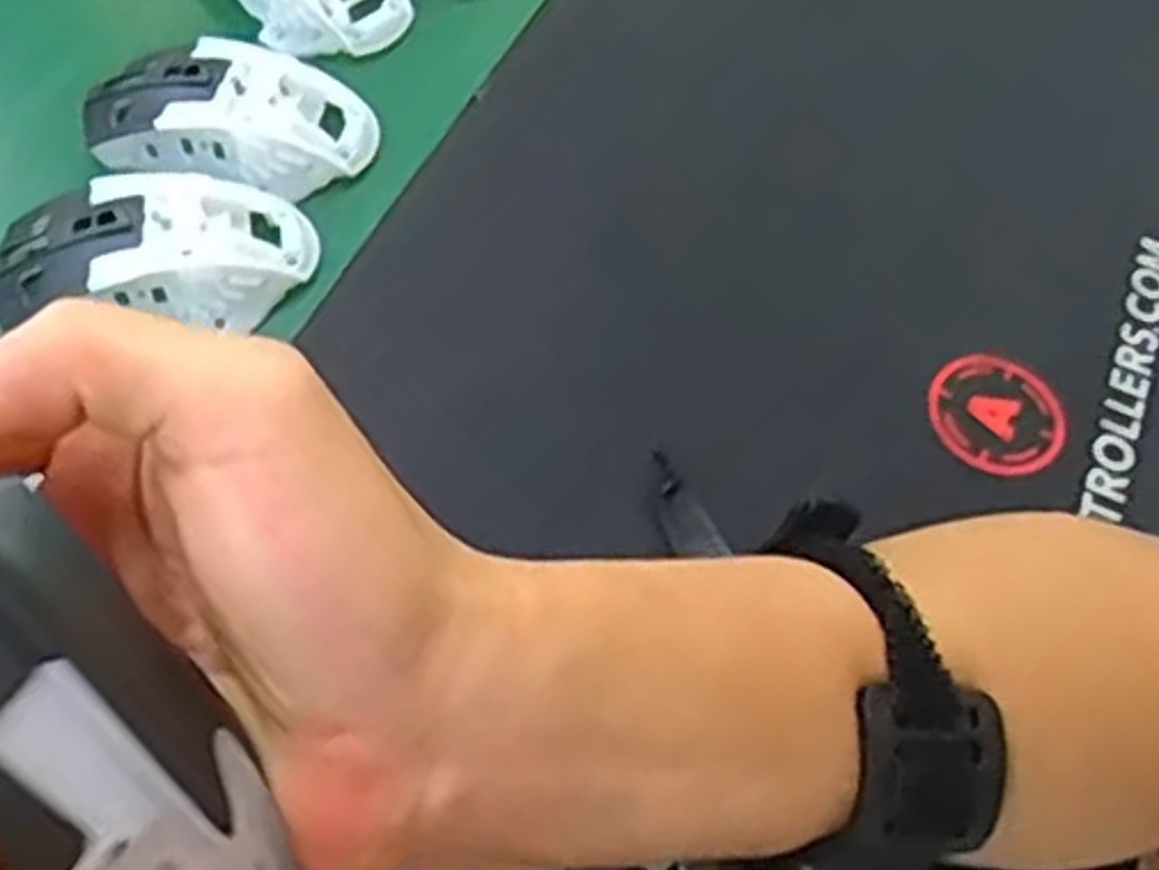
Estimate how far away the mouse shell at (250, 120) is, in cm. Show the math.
Endpoints: (91, 90), (381, 142)
Actual size ≈ 11.8 cm
Size in pixels = √((381 - 91)² + (142 - 90)²) = 295 px
Focal length ≈ 1280 px
Distance from the camera = focal length · actual size / size in pixels = 1280 · 11.8 / 295 = 51.2 cm
